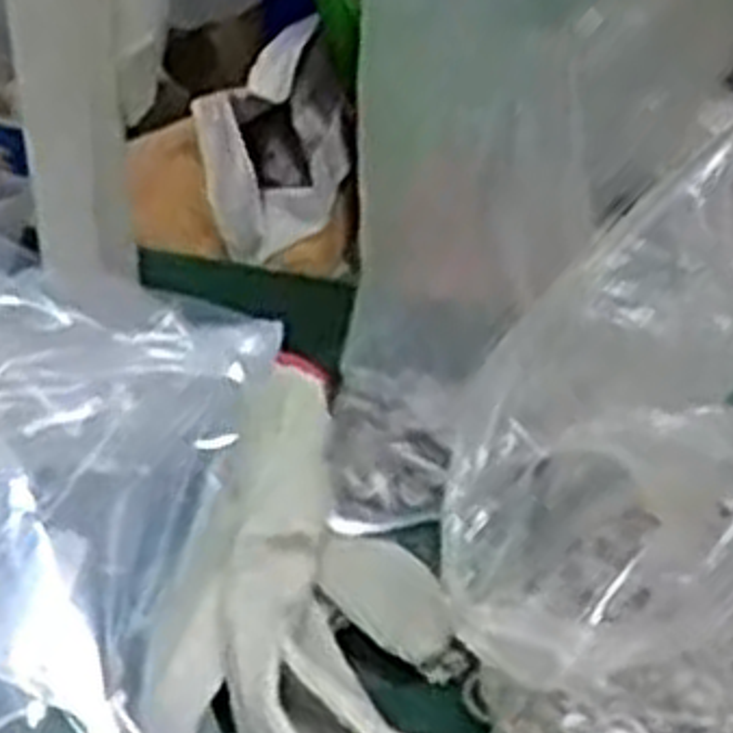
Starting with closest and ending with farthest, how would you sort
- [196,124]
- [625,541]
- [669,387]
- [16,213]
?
[669,387] → [625,541] → [16,213] → [196,124]

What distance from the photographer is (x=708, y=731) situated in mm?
444

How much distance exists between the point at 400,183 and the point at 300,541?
0.133 metres

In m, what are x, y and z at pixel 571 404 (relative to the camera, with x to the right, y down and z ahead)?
(0.058, 0.011, 0.452)

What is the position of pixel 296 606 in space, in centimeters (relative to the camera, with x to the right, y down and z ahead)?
(-2.4, 8.1, 53.4)

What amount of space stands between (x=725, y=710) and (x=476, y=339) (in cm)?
19.1

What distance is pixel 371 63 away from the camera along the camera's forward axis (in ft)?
1.797

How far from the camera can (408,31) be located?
20.44 inches

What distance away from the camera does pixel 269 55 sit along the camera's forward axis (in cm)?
161.4

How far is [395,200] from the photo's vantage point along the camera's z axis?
1.892ft

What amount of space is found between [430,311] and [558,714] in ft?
0.609

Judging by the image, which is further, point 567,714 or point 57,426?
point 57,426

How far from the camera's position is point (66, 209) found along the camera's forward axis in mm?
634

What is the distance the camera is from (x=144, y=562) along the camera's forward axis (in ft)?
1.793

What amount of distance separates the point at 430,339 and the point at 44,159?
6.59 inches

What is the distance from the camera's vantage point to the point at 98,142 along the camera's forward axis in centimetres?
61.2

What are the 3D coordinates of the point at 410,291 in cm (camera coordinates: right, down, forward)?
(1.7, -2.8, 59.8)

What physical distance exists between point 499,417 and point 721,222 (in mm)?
83

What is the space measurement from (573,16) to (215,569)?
0.724 feet

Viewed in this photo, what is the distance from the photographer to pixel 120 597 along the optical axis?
53.9 centimetres

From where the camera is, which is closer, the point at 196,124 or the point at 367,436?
the point at 367,436

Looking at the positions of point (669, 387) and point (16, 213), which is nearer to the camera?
point (669, 387)

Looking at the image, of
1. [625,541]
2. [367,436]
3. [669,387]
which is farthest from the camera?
[367,436]
